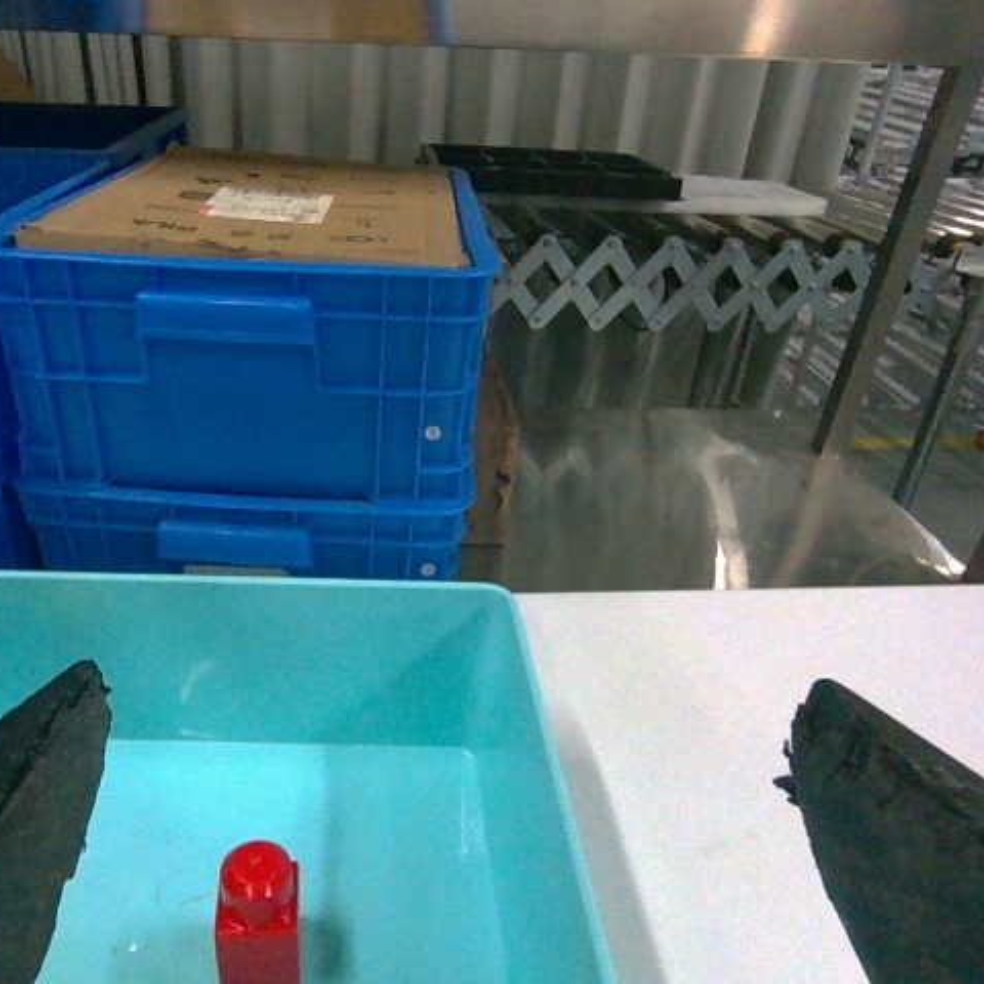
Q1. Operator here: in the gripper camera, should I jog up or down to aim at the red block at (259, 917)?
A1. down

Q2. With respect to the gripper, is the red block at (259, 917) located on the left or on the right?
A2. left

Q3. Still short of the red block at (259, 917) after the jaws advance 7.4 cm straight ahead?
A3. yes

